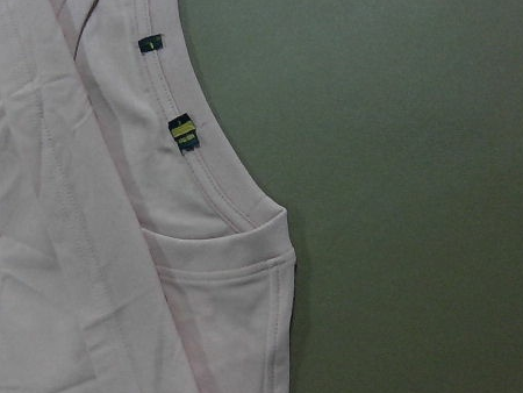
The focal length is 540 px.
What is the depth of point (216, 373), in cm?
26.5
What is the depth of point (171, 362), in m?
0.269
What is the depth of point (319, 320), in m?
0.255
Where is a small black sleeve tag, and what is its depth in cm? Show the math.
Pixel: (181, 126)
Edges: (177, 117), (192, 148)
Apparent span = sqrt((192 - 177)^2 + (148 - 117)^2) = 34 px
Real span: about 1.8 cm
Distance = focal length * real span / apparent span = 540 * 1.8 / 34 = 28.6 cm
